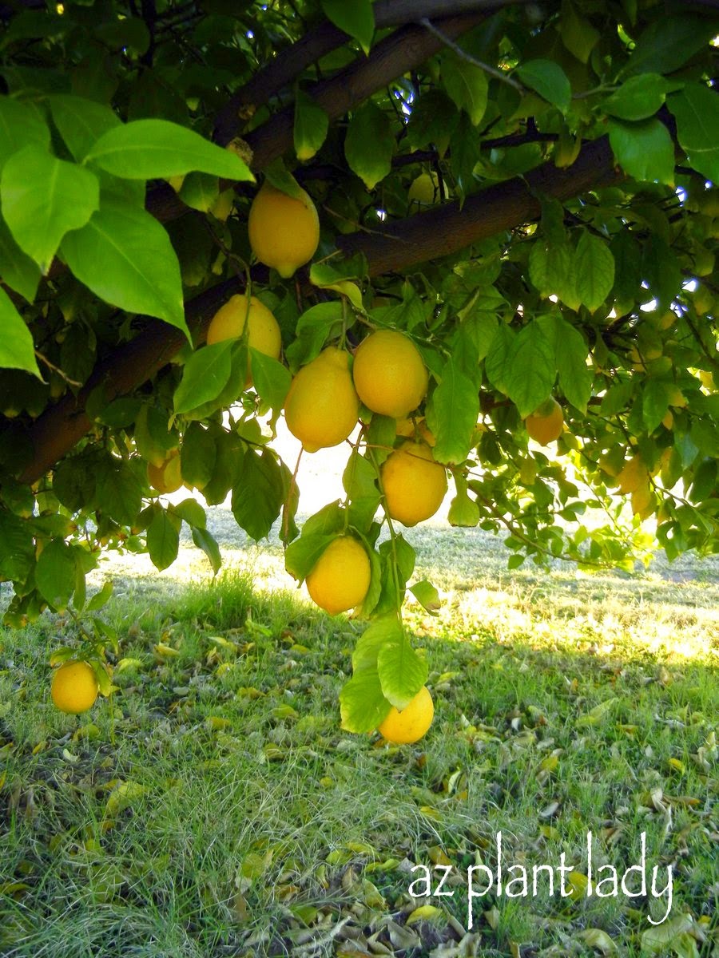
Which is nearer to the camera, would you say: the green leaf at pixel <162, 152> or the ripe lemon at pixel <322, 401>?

The green leaf

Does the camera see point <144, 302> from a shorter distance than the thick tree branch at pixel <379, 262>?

Yep

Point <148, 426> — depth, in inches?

62.7 inches

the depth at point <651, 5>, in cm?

104.5 centimeters

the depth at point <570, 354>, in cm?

113.2 centimeters

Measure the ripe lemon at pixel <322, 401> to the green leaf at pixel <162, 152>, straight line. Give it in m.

0.391 meters

